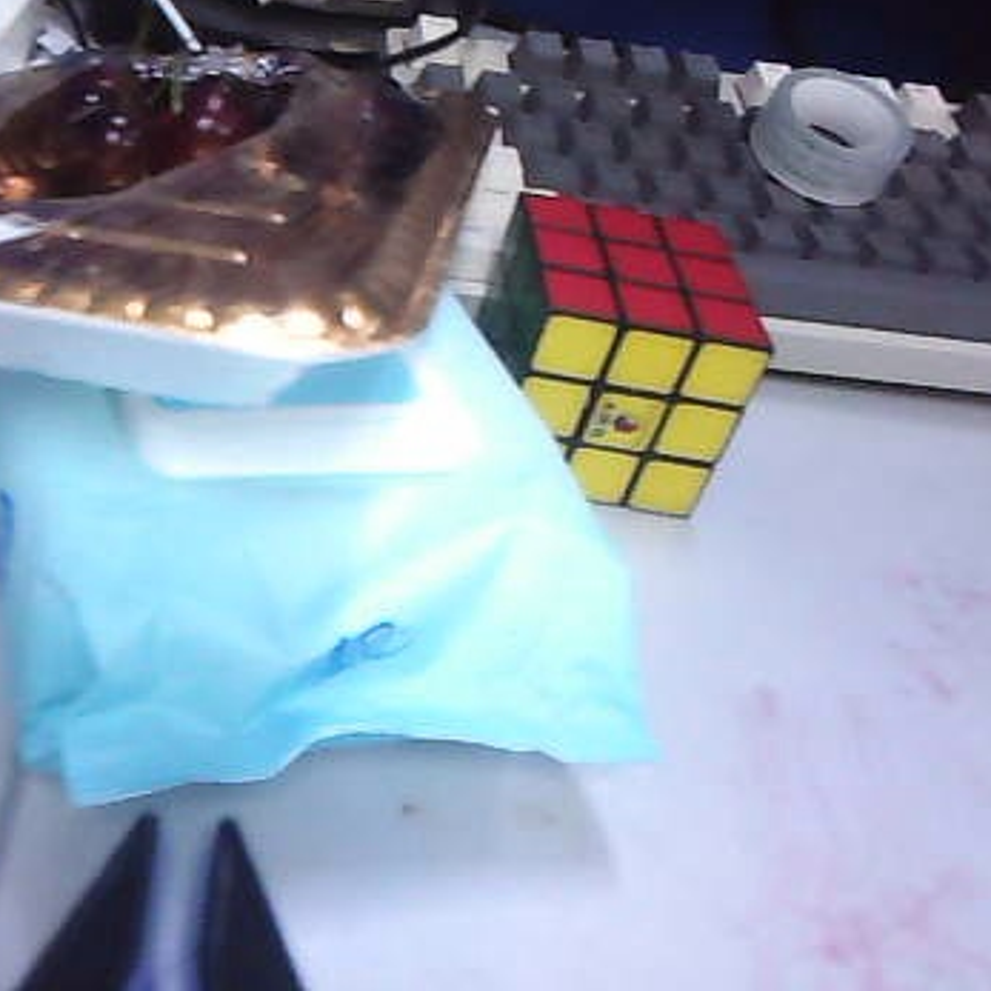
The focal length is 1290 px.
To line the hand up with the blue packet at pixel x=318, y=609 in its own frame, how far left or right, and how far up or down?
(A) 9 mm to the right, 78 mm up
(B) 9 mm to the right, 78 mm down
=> B
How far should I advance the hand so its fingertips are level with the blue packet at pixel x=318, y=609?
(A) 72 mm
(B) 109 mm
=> B
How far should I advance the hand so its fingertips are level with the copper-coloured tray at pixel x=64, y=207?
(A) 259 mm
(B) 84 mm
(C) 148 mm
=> C
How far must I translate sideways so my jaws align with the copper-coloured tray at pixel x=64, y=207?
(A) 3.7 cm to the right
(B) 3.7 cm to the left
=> B
